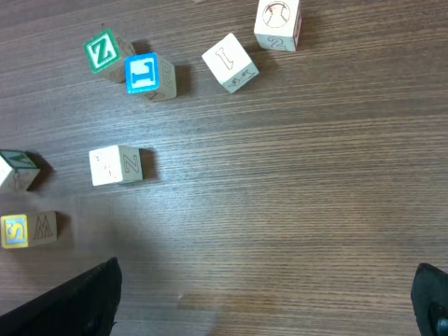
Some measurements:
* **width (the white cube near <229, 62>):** 29mm
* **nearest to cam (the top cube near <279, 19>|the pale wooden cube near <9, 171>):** the top cube
